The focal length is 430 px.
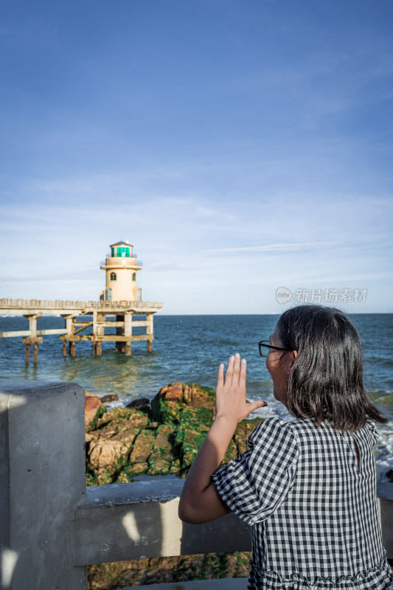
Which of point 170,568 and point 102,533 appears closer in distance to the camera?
point 102,533

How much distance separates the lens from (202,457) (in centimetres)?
129

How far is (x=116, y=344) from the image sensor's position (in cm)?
3497

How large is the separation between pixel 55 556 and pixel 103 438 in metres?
6.59

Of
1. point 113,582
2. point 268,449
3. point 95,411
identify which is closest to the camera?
point 268,449

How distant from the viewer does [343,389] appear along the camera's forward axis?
132 cm

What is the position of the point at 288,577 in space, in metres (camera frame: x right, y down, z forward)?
(0.26, 0.80, 1.21)

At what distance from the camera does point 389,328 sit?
196ft

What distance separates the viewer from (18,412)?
148cm

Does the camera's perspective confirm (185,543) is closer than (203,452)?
No

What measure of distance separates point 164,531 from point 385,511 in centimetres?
93

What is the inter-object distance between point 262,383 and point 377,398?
5024 millimetres

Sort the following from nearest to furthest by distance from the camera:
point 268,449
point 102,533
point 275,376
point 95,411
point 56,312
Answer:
point 268,449
point 275,376
point 102,533
point 95,411
point 56,312

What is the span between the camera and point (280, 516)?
3.95ft

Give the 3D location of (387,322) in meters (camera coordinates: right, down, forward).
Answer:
(34.17, 4.95, 76.50)

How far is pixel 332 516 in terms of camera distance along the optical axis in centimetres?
121

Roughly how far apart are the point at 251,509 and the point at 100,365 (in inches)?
1064

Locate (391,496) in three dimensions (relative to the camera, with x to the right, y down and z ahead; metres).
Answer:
(0.82, 0.85, 1.81)

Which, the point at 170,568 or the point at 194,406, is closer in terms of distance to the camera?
the point at 170,568

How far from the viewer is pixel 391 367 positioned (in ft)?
79.2

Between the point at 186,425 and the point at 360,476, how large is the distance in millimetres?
7563

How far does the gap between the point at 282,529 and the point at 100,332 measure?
3042 cm

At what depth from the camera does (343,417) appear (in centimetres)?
128
